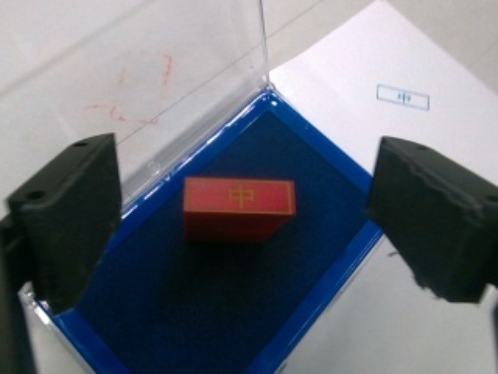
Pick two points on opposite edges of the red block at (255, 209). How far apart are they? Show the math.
Actual span ≈ 3.2 cm
Edge pixels: (184, 209), (294, 209)
Span in pixels = 294 - 184 = 110 px
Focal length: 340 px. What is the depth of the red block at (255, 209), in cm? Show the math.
Depth = focal length * actual span / span in pixels = 340 * 3.2 / 110 = 9.9 cm
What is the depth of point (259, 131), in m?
0.154
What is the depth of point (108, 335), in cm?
12.0
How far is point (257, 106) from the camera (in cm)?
15.6
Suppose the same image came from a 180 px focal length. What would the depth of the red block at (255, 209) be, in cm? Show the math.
Depth = focal length * actual span / span in pixels = 180 * 3.2 / 110 = 5.2 cm
